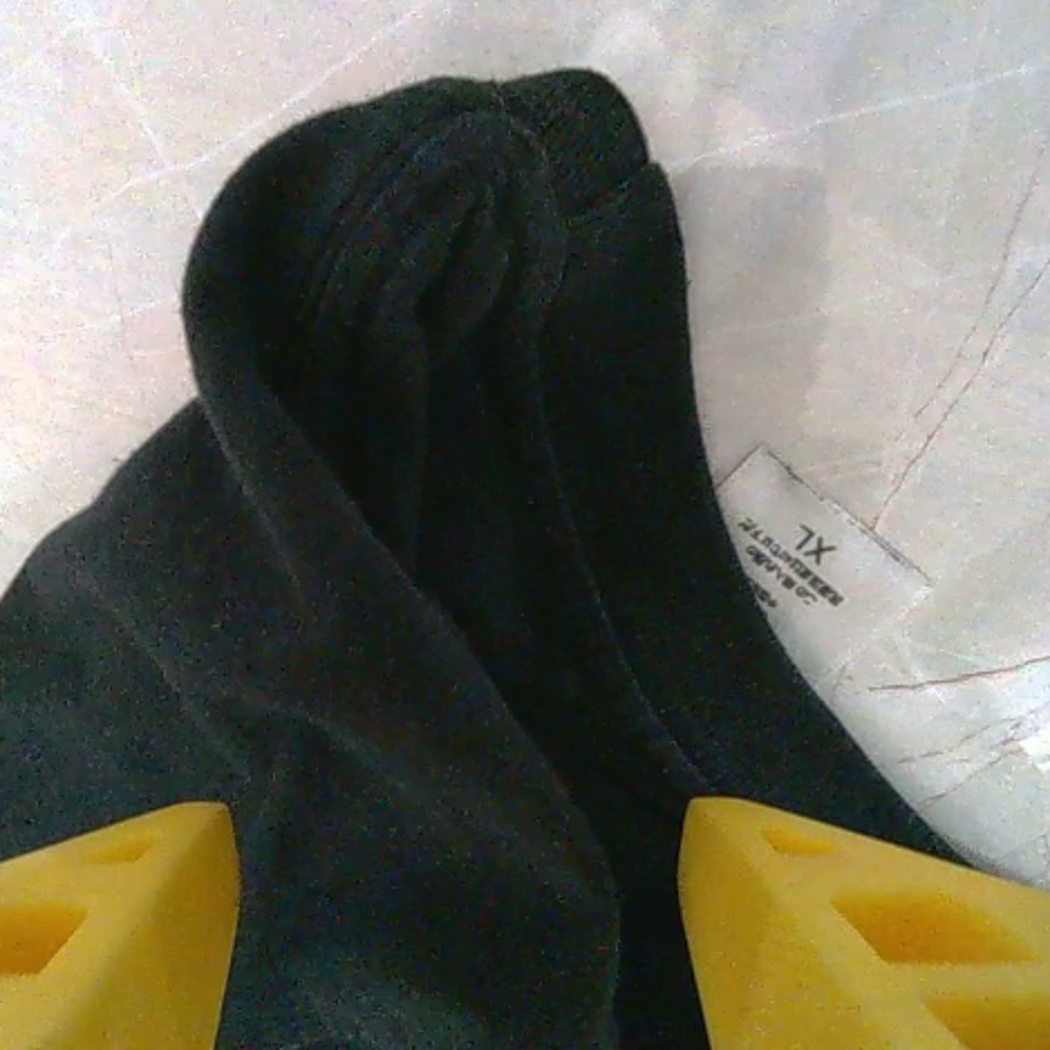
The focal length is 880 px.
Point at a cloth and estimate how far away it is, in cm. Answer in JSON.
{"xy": [410, 601], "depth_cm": 11.3}
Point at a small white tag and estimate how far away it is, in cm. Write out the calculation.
Location: (827, 580)
Edge pixels: (722, 484), (876, 637)
Span in pixels = sqrt((876 - 722)^2 + (637 - 484)^2) = 217 px
Physical span: about 3.0 cm
Distance = focal length * physical span / span in pixels = 880 * 3.0 / 217 = 12.2 cm
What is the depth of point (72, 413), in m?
0.146
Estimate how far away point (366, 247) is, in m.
0.111
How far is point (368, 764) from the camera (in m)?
0.117
